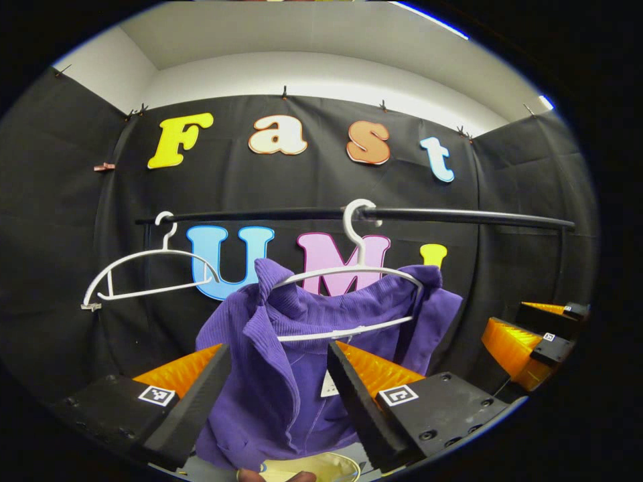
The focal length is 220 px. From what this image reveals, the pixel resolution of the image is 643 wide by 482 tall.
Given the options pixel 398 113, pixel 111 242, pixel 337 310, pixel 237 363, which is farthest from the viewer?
pixel 398 113

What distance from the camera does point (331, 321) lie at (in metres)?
0.28

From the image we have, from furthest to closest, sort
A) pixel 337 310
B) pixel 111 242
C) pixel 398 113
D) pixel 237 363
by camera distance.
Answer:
pixel 398 113
pixel 111 242
pixel 337 310
pixel 237 363

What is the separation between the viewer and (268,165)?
76.2 cm

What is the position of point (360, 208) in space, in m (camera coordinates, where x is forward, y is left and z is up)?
(0.263, -0.050, 0.046)

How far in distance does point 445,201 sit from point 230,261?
0.95 metres

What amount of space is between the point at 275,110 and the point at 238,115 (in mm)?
174

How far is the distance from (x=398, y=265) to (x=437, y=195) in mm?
405

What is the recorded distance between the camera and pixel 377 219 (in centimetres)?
26.4

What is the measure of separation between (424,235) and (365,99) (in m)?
0.84

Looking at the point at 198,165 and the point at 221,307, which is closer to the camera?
the point at 221,307

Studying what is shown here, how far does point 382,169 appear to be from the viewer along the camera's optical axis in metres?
0.84

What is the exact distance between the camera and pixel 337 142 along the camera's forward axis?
32.30 inches

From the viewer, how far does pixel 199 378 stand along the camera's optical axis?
76 millimetres

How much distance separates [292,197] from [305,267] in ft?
0.96

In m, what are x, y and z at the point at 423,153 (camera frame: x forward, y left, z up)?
(0.861, -0.510, 0.461)

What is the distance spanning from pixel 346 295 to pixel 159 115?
3.999 ft

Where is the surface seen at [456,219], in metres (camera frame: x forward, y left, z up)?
(0.236, -0.177, 0.030)

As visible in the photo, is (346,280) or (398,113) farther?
(398,113)

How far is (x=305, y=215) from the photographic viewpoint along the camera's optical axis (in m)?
0.29

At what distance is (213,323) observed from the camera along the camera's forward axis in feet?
0.62

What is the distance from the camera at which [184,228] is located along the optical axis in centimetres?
67.4

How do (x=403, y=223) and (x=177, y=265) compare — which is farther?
(x=403, y=223)
